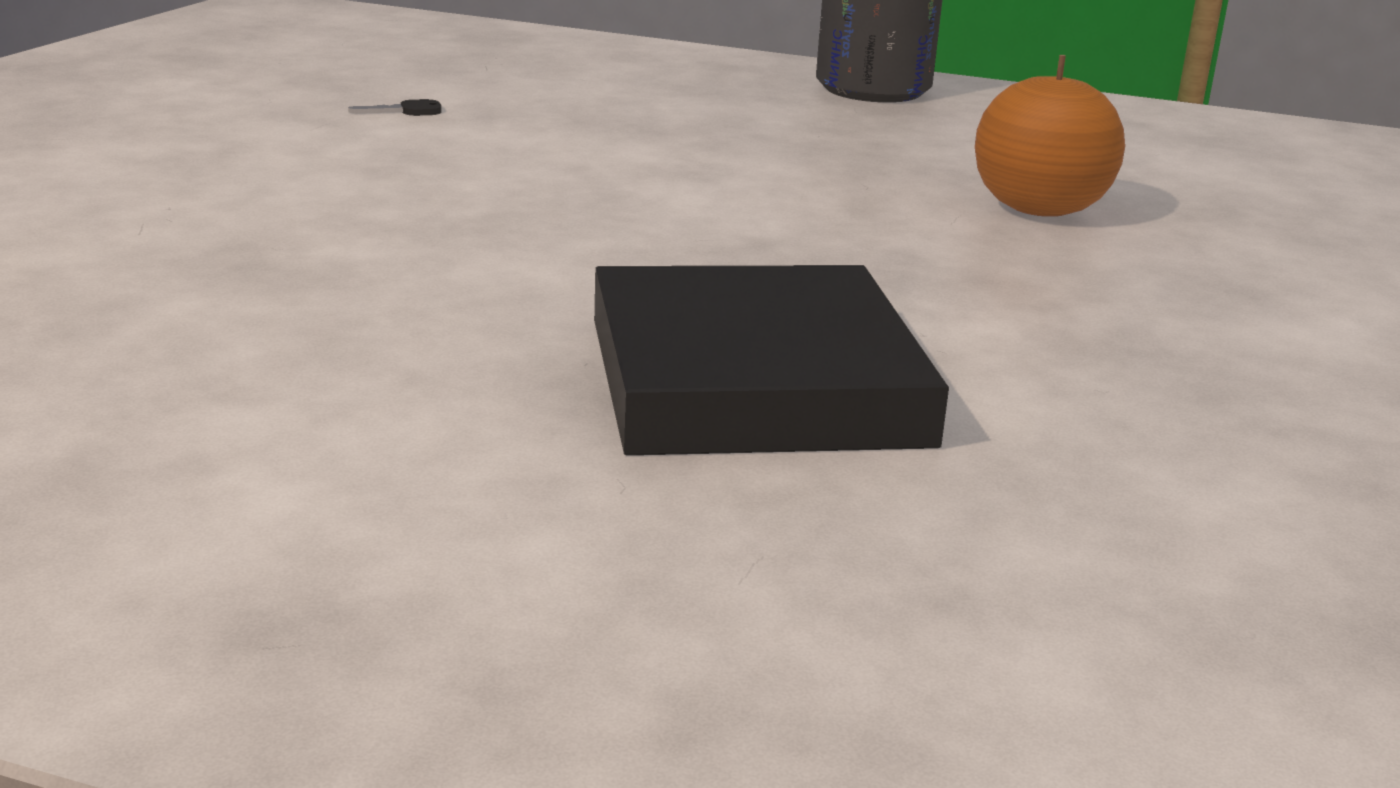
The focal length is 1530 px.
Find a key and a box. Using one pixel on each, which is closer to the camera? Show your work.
Key: pixel (404, 107), depth ≈ 76.2 cm
Box: pixel (762, 361), depth ≈ 45.4 cm
Comparison: 45.4 < 76.2
Closer to the camera: box
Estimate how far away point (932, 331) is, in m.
0.54
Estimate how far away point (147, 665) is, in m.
0.34
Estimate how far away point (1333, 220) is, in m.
0.68
